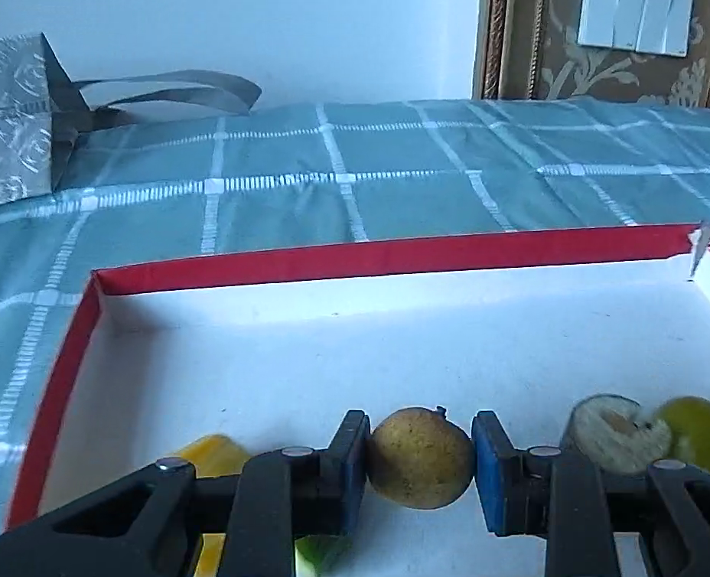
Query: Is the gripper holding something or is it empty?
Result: It is holding a piece of fruit.
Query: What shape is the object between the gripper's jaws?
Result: Round, like a ball
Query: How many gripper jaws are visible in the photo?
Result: Two
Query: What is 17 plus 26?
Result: 43
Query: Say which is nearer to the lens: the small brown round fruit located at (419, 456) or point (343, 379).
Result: the small brown round fruit located at (419, 456)
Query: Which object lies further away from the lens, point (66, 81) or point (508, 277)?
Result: point (66, 81)
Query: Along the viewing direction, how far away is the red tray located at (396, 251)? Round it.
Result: 26cm
